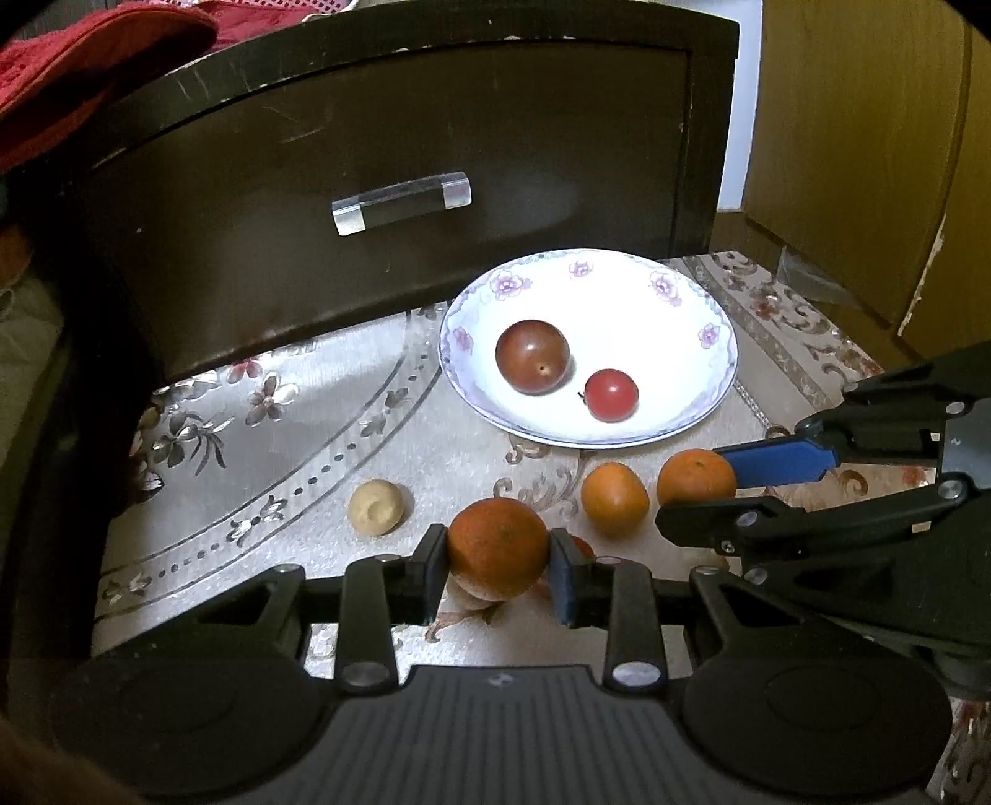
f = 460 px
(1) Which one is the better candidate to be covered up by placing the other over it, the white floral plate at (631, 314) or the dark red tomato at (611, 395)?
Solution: the dark red tomato
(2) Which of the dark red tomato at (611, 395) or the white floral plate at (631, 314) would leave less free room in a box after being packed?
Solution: the white floral plate
